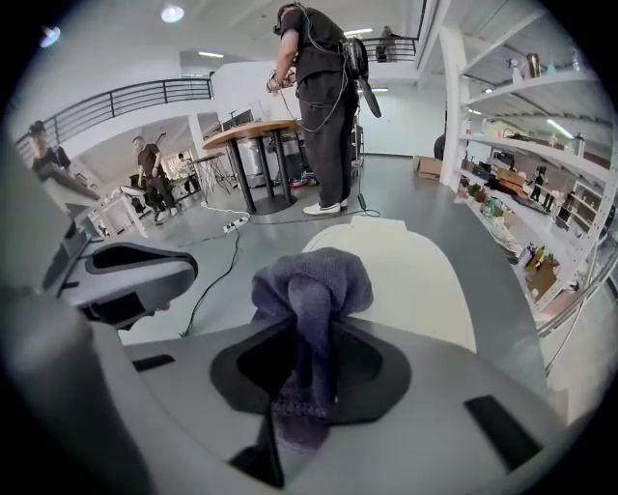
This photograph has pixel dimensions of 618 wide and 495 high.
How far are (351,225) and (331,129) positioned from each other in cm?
81.4

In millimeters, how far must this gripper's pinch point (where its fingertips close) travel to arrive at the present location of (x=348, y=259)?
54

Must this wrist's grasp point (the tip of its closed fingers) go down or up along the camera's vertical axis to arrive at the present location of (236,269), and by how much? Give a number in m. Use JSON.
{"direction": "down", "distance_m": 0.101}

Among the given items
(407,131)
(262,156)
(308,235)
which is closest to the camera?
(308,235)

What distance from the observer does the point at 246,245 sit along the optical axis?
38.55 inches

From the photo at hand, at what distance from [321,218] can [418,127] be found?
207.81 inches

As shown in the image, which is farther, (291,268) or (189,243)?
(189,243)

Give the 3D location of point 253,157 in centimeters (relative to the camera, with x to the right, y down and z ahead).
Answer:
(-88.7, -134.6, 201.1)

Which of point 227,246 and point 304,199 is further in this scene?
point 304,199

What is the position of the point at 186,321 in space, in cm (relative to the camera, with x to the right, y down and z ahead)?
(-59.0, 37.6, 52.4)

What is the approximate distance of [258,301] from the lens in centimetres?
11.1

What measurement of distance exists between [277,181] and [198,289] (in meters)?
1.83

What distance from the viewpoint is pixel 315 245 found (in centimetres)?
21.4

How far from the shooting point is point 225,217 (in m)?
1.48

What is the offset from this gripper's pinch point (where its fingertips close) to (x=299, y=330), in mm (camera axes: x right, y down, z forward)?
(0, 7, -15)

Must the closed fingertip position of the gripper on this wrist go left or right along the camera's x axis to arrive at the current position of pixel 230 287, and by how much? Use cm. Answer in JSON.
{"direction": "left", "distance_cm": 40.6}

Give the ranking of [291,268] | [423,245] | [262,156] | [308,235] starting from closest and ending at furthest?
[291,268], [423,245], [308,235], [262,156]

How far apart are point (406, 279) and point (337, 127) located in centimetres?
94.6

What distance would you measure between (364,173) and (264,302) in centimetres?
262.0

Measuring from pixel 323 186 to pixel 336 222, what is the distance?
0.29m

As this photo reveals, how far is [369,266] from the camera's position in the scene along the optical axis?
0.17m

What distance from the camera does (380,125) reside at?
376.5cm

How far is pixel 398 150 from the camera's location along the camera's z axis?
13.161 feet

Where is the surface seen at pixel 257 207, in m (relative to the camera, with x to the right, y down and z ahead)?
(-0.587, -0.396, 1.547)

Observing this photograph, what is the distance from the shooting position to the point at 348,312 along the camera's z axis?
4.16 inches

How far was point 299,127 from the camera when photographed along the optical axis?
1.11 m
